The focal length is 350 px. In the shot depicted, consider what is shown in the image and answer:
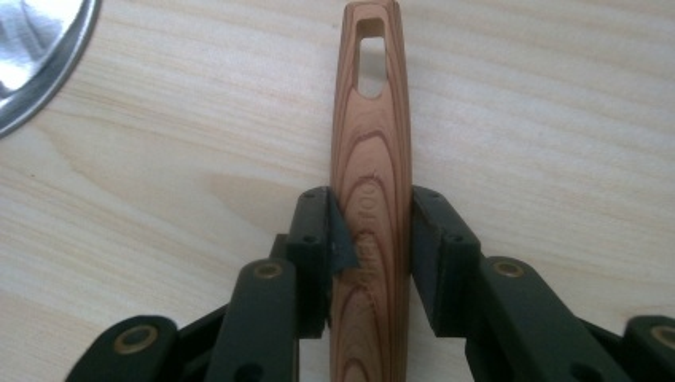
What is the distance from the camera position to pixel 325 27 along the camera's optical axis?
0.405 feet

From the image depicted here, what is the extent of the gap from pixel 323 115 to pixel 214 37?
2.03 inches

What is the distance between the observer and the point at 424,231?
0.084 meters

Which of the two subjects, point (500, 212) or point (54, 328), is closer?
point (500, 212)

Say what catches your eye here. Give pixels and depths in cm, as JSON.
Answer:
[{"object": "wooden handle", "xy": [370, 144], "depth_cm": 8.8}]

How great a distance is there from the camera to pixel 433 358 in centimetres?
12.4

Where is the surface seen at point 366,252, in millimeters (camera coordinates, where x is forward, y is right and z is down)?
(89, 8, 16)

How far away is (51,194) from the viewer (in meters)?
0.141

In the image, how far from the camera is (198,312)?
13.4 centimetres

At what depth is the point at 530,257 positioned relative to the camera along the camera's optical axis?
0.388 feet

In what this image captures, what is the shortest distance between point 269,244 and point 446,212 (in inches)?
2.79

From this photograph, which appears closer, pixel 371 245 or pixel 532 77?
pixel 371 245

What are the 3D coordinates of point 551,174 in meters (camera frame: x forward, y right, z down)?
(0.116, 0.073, -0.006)

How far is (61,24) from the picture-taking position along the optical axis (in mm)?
135

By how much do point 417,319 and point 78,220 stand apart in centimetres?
13.9

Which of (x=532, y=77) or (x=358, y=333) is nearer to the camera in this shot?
(x=358, y=333)

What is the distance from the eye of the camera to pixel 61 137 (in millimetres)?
139

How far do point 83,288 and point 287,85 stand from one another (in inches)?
4.64
